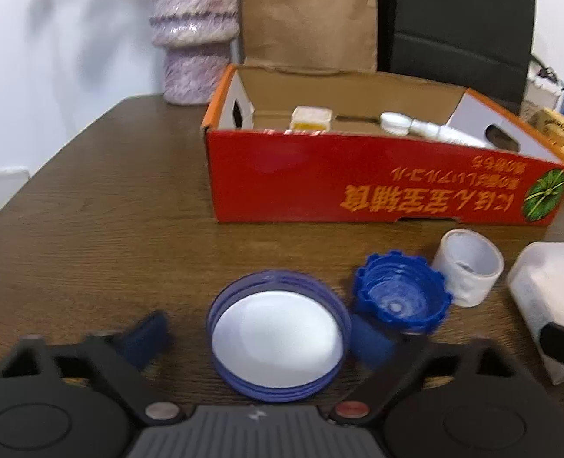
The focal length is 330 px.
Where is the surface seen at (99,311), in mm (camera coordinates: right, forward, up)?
(-106, 163, -48)

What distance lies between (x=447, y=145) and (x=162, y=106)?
419mm

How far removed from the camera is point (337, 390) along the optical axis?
133 millimetres

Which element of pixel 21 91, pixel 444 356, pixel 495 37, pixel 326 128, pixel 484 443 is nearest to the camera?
pixel 484 443

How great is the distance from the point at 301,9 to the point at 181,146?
289mm

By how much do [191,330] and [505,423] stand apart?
5.88 inches

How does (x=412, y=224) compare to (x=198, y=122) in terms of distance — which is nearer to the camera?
(x=412, y=224)

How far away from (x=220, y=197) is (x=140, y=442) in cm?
18.1

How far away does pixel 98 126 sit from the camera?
0.40 meters

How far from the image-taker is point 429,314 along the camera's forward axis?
0.16 meters

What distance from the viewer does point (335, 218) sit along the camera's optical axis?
0.762 ft

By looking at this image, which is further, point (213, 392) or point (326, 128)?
point (326, 128)

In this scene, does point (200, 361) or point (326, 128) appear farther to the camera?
point (326, 128)

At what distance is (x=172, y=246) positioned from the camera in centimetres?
21.1

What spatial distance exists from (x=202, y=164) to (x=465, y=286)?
0.818 feet

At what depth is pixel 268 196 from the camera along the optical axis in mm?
216

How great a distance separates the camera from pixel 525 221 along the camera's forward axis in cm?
24.7

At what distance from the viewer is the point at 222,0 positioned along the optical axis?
0.37m

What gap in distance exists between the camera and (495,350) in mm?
80

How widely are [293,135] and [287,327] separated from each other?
4.30 inches

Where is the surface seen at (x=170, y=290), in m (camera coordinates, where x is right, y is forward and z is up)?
(-0.065, 0.181, -0.037)

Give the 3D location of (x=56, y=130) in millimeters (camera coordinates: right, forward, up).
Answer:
(-509, 583, 231)

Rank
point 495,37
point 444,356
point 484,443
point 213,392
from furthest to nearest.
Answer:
1. point 495,37
2. point 213,392
3. point 444,356
4. point 484,443
